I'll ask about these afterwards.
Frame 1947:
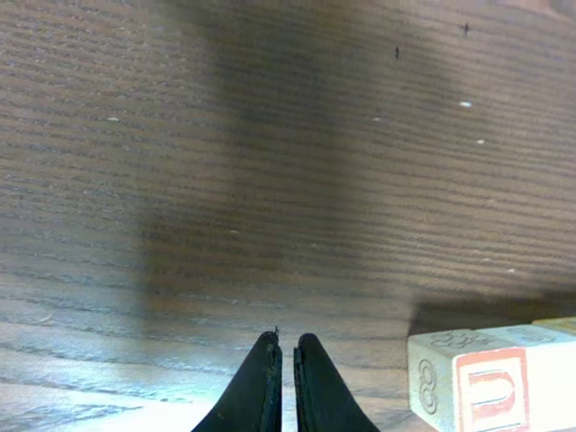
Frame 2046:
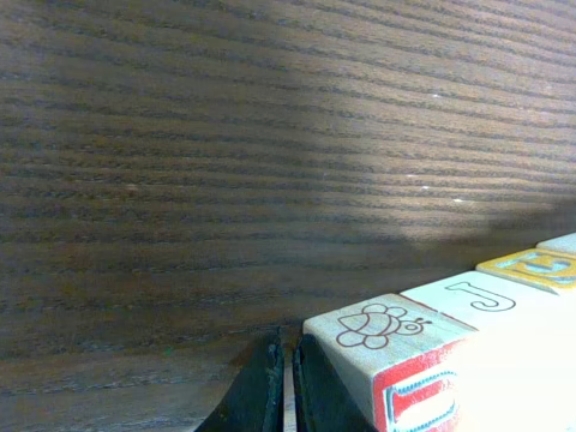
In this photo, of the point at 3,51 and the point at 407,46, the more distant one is the point at 407,46.
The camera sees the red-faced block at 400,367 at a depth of 3.0 inches.
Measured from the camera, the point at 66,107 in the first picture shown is 5.3 inches away.
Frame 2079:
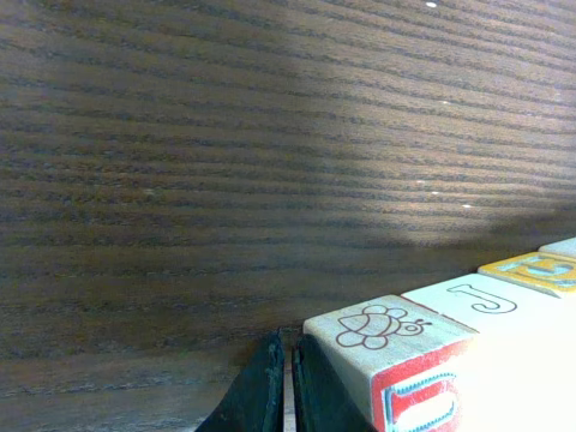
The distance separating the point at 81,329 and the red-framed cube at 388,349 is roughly 2.5 inches.
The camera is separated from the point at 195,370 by 3.6 inches.
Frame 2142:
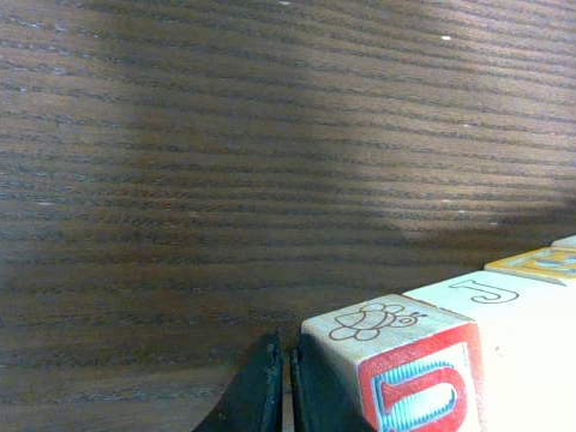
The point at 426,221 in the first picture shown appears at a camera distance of 6.4 inches.
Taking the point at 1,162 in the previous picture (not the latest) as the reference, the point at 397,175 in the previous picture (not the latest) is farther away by 1.4 inches.
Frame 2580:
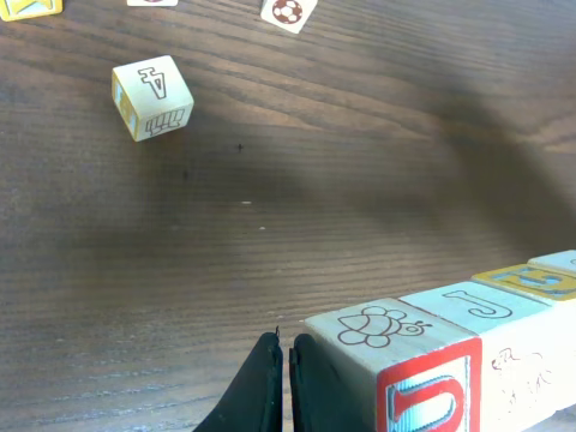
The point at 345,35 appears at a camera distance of 11.7 inches.
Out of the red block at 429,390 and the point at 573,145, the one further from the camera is the point at 573,145.
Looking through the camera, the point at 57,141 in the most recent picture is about 7.7 inches away.
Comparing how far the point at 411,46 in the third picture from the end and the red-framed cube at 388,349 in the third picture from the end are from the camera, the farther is the point at 411,46 in the third picture from the end.
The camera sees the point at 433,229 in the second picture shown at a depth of 4.5 inches.
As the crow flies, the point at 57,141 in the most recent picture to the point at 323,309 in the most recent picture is 6.7 inches.
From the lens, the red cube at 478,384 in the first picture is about 5.1 inches away.
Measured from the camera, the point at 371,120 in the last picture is 11.2 inches away.
